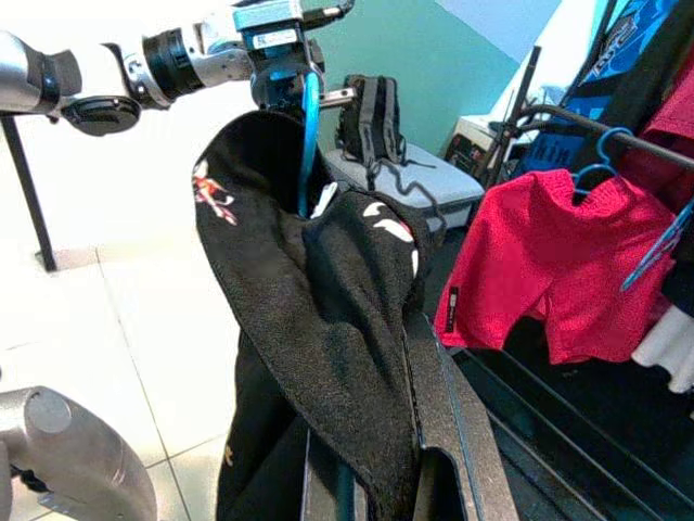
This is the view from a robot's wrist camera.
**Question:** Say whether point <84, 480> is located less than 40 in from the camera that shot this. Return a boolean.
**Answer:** True

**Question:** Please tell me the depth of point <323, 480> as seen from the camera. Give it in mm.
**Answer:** 63 mm from the camera.

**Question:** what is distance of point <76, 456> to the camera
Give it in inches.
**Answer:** Roughly 16.2 in.

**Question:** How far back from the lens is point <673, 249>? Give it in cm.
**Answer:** Maybe 73.2 cm.

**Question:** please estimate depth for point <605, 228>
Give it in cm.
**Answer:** It's about 74.0 cm away.

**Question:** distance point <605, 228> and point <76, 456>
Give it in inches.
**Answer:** About 31.6 in, straight-line.

